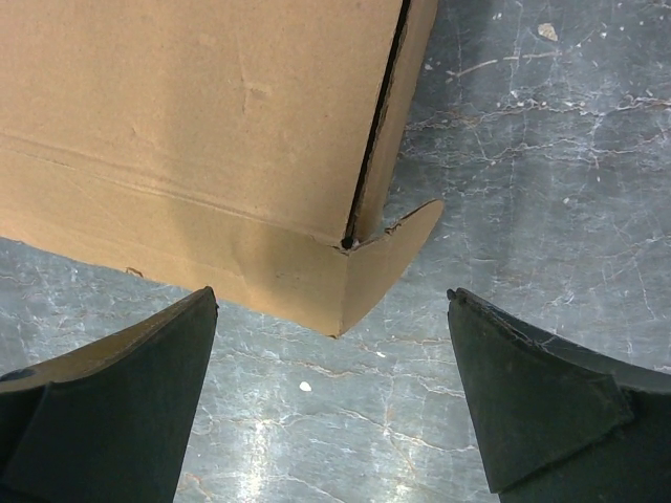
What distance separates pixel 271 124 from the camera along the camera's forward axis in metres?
0.13

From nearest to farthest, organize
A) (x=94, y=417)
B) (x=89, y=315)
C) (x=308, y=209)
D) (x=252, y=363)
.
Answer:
1. (x=94, y=417)
2. (x=308, y=209)
3. (x=252, y=363)
4. (x=89, y=315)

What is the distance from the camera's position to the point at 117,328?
280 millimetres

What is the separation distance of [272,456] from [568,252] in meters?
0.23

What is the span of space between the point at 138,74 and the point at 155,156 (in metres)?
0.03

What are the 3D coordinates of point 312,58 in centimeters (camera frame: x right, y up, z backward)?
(-0.7, 6.1, -12.7)

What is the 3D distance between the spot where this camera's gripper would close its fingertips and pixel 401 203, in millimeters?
81

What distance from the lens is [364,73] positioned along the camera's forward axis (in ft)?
0.41

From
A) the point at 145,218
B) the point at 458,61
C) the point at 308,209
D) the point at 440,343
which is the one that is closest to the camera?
the point at 308,209

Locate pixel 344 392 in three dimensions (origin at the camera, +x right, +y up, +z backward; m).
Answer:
(0.006, -0.085, -0.250)

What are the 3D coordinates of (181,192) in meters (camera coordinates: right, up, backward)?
(-0.055, 0.022, -0.146)

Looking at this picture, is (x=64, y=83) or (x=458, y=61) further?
(x=458, y=61)

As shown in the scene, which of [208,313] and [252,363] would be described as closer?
[208,313]

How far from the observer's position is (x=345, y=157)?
0.425 ft

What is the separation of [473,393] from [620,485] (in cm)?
5.9

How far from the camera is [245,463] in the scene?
0.29m

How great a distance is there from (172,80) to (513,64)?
0.14 meters

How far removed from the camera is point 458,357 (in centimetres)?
13.8

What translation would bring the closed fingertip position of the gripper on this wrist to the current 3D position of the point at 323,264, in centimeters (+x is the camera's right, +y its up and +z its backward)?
(-0.2, 1.3, 0.8)

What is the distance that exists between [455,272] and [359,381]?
0.09 metres

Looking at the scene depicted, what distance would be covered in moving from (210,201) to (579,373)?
0.393 ft

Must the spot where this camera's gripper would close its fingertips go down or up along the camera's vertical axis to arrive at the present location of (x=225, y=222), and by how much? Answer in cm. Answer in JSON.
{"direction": "up", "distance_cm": 2.8}

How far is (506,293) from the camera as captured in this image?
0.21m

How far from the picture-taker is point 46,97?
0.15 meters

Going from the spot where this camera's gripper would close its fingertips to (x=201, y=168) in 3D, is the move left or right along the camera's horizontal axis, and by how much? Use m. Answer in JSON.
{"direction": "left", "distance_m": 0.045}

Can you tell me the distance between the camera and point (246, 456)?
284mm
